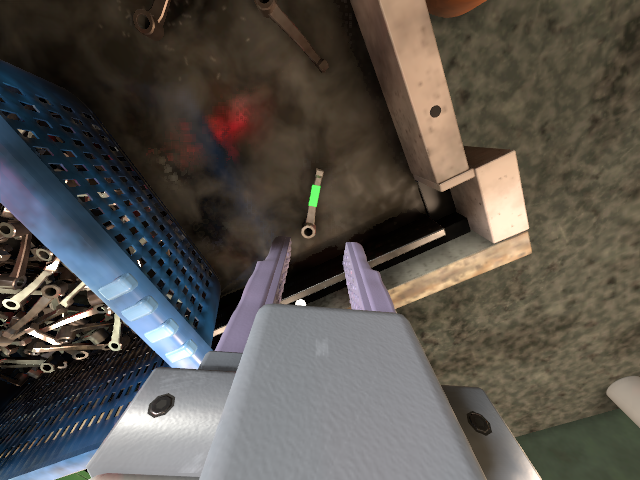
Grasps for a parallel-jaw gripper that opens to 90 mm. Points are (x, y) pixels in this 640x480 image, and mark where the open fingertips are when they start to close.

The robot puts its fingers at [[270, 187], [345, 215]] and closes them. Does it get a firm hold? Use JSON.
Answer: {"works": false, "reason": "slips"}

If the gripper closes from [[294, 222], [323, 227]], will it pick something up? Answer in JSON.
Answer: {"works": true}

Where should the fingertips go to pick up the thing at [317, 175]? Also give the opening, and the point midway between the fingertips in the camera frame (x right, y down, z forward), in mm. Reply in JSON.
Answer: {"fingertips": [[309, 240], [319, 160]], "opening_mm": 89, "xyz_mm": [-6, -40, 262]}

